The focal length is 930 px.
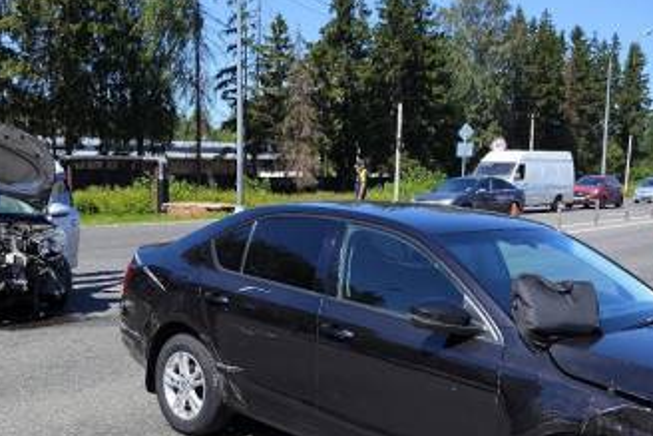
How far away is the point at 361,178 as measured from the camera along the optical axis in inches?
1559

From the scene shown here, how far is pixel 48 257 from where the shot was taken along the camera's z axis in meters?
9.73

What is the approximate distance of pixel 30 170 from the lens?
10.3m

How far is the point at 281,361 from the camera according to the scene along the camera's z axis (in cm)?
511

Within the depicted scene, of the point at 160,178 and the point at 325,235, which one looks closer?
the point at 325,235

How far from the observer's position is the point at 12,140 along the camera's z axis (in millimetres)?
10090

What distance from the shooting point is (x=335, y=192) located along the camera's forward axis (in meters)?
59.4

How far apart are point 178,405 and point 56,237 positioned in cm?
449

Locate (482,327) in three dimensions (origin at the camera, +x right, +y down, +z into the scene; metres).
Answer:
(0.71, 0.50, 4.25)

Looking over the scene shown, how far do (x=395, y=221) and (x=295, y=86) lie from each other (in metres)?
54.0

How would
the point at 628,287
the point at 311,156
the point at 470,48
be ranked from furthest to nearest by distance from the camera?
1. the point at 470,48
2. the point at 311,156
3. the point at 628,287

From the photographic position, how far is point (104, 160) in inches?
2154

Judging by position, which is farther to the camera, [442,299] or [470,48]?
[470,48]

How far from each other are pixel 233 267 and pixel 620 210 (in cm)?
4624

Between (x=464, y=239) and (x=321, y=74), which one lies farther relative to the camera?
(x=321, y=74)

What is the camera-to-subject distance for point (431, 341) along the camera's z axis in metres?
4.37

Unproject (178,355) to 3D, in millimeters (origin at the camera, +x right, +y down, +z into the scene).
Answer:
(-953, 883, 5940)

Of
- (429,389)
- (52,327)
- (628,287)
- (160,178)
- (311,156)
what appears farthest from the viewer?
(311,156)

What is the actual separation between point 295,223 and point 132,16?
49940 millimetres

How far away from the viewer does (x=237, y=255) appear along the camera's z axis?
18.8ft

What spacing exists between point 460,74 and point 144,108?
101ft

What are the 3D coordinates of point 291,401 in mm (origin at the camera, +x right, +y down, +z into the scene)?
(-190, 1002, 5048)

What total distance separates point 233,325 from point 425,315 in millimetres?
1538
